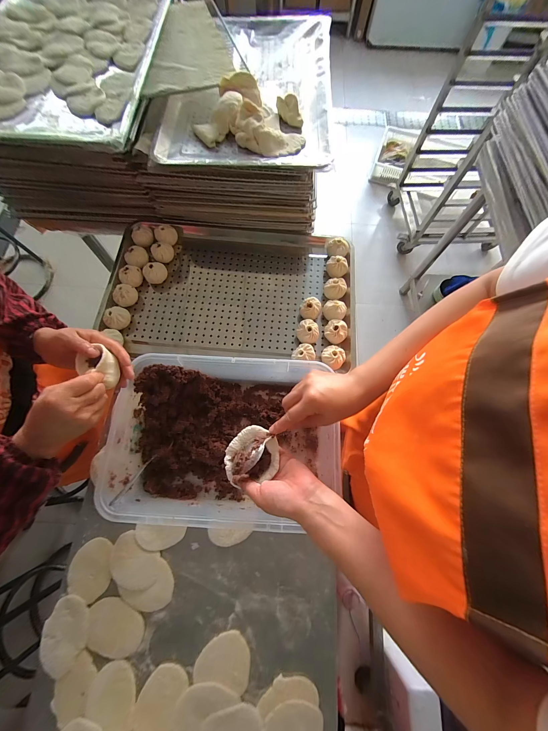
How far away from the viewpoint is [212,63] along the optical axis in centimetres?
57.7

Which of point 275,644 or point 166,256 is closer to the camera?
point 275,644

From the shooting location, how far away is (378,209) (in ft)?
5.690

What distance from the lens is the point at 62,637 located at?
42.4 cm

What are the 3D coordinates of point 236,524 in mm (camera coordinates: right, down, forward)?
(-57, 240, 391)

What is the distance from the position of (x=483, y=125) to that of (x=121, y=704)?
2312 mm

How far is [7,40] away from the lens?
0.524 metres

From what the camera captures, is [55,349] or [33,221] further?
[33,221]

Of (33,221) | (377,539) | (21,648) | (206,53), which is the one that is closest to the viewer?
(377,539)

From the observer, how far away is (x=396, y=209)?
166.9 cm

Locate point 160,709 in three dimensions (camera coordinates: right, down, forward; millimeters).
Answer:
(-177, 535, 404)

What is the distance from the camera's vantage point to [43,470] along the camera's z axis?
11.98 inches

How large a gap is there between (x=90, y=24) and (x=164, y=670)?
1241 mm

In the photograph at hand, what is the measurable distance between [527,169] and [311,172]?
26.42 inches

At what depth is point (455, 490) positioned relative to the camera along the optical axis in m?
0.182

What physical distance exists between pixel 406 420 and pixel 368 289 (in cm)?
139.6

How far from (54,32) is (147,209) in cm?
35.6

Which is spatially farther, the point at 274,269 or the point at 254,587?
the point at 274,269

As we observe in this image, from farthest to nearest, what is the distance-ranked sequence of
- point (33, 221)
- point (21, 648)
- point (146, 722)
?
point (21, 648), point (33, 221), point (146, 722)

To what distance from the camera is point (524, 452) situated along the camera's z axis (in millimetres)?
156

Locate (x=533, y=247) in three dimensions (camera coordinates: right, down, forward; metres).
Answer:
(0.273, -0.124, 0.273)

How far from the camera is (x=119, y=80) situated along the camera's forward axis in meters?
0.514

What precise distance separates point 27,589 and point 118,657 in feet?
2.236
